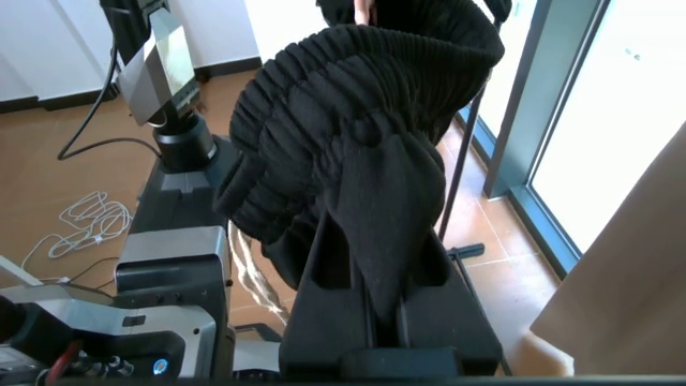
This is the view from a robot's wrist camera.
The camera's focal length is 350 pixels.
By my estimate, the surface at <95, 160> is 2.101 m from the camera.
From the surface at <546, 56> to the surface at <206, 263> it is 1.173 m.
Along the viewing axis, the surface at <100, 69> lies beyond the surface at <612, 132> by 1.395 m.
